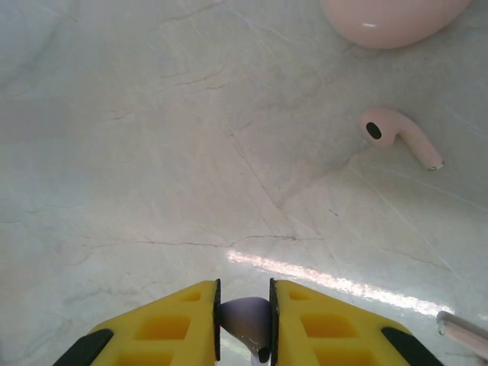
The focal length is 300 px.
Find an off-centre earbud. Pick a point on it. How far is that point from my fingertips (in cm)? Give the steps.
Where the fingertips would meet: at (245, 297), depth ≈ 9.3 cm
Off-centre earbud: at (380, 123), depth ≈ 10.2 cm
Ahead = object depth - fingertip depth = 10.2 - 9.3 = 0.9 cm
Right of the fingertips ≈ 4.6 cm
Down from the fingertips ≈ -5.6 cm
Total distance = sqrt(ahead^2 + right^2 + down^2) = sqrt(0.9^2 + 4.6^2 + (-5.6)^2) = 7.3 cm
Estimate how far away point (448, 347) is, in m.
0.120
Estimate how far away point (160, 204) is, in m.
0.181
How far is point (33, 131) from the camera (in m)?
0.232
